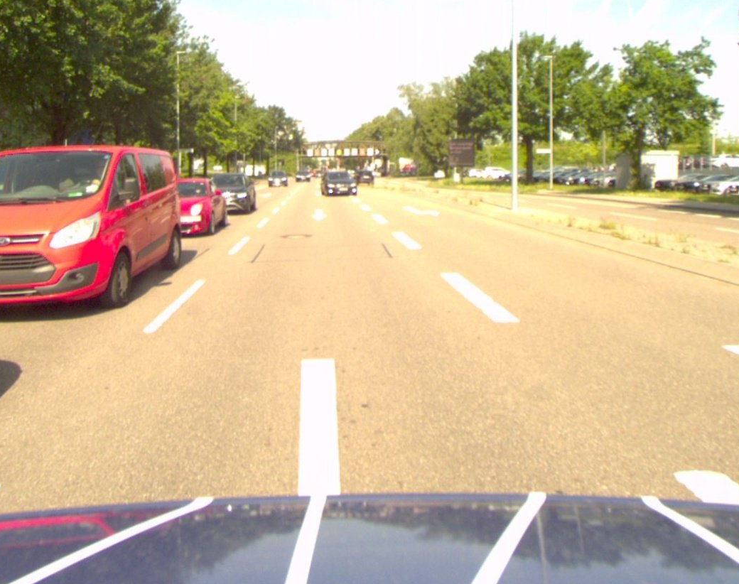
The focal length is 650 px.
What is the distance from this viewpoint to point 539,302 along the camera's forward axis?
8.05m

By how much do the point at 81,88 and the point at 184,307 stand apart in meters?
19.9

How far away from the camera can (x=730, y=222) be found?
2067 cm

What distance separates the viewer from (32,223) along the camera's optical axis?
21.7 ft

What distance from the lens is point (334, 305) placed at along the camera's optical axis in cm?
804

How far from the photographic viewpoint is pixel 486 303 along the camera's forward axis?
7.99m

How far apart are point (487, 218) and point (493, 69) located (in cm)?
3789

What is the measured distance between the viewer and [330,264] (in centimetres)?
1145

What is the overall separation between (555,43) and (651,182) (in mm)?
20182

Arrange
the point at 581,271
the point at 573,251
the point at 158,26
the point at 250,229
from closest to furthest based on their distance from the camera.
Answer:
the point at 581,271, the point at 573,251, the point at 250,229, the point at 158,26

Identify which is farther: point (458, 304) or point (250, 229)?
point (250, 229)

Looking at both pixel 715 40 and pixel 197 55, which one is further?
pixel 197 55

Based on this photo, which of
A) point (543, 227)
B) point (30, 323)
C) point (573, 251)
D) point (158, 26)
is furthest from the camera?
point (158, 26)

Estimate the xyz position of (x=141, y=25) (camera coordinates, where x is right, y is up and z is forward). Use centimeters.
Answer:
(-1153, 1318, 2985)

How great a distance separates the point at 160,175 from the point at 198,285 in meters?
1.79

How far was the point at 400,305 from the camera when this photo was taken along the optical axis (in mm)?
8005

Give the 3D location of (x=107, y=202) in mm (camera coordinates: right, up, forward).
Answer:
(-3059, 1018, 7225)

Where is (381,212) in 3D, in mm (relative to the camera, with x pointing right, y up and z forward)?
(373, 2866, 23144)

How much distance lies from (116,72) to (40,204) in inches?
1016

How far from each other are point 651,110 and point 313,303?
3629cm

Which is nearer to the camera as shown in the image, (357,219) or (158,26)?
(357,219)

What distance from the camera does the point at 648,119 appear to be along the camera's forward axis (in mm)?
35211

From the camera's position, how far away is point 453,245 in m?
13.4
